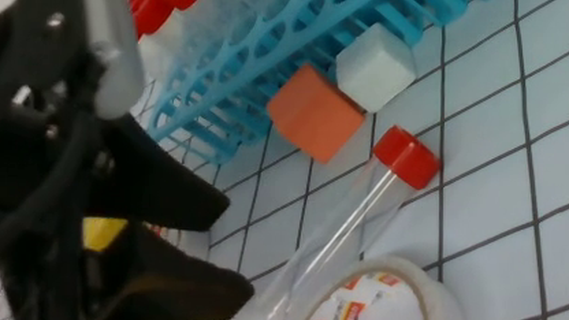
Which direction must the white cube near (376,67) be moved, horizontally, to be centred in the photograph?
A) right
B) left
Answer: B)
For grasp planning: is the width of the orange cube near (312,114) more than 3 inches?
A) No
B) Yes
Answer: A)
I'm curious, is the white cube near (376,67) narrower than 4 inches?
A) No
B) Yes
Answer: B)
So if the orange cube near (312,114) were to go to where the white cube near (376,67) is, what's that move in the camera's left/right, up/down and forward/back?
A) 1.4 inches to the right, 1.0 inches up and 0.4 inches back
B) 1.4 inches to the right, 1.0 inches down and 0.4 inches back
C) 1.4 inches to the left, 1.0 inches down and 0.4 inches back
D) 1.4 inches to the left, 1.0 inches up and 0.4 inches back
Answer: A)
